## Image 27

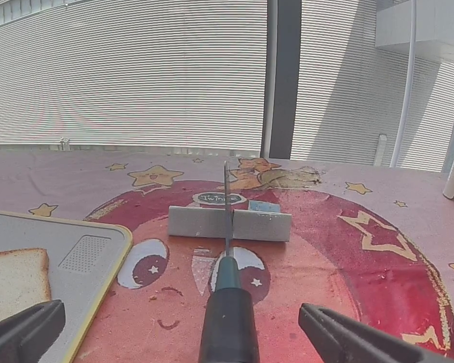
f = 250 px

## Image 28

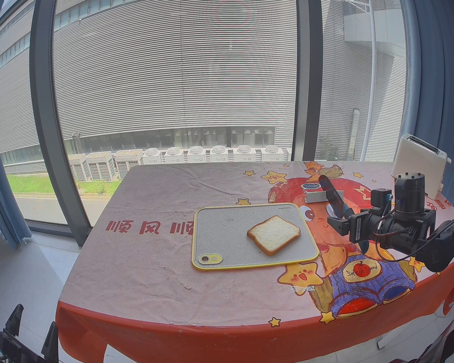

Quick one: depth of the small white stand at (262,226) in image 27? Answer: Its depth is about 23.6 cm.
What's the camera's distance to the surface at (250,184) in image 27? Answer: I'd estimate 36.6 cm.
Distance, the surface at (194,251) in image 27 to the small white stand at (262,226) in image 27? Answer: My estimate is 6.7 cm.
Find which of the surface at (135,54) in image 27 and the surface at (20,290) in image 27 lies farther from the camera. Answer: The surface at (135,54) in image 27.
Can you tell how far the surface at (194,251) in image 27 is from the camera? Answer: The depth is 22.2 cm.
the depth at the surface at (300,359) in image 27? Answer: Its depth is about 13.3 cm.
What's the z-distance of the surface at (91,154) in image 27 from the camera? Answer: Depth: 45.2 cm.
